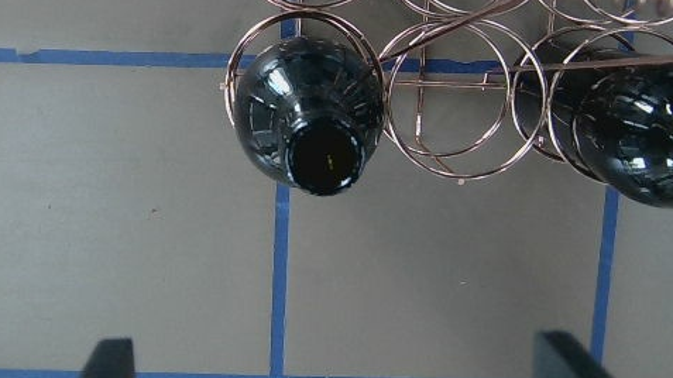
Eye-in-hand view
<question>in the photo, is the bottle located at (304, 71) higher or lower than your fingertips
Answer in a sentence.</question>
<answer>The bottle located at (304, 71) is higher in the photo.</answer>
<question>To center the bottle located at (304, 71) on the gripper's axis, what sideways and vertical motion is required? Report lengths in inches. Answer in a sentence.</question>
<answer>It's 0.1 inches to the left and 2.5 inches up in the gripper's frame.</answer>
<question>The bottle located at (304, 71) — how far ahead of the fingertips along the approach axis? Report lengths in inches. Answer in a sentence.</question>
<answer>For the fingertips to be even with the bottle located at (304, 71), the arm must advance 5.5 inches.</answer>
